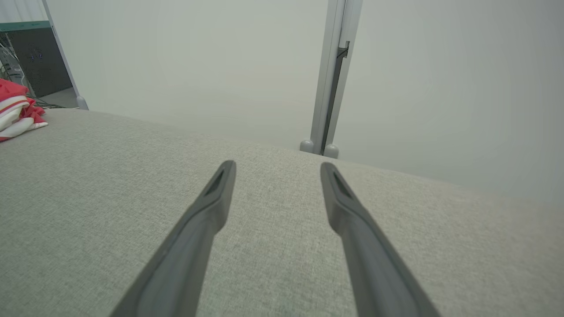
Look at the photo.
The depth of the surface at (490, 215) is 9.1 inches.
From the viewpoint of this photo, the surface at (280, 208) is 8.3 inches away.
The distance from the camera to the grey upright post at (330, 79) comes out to 20.7 inches.
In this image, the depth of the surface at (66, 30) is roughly 28.3 inches.
